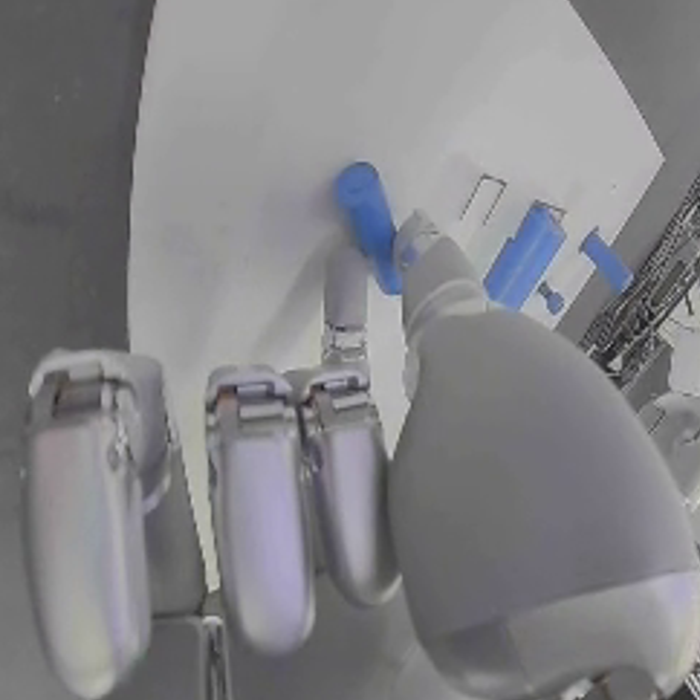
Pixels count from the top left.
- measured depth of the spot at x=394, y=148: 12.7 cm
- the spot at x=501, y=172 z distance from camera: 16.2 cm
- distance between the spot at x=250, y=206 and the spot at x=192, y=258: 2.2 cm
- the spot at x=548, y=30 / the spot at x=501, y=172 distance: 5.6 cm
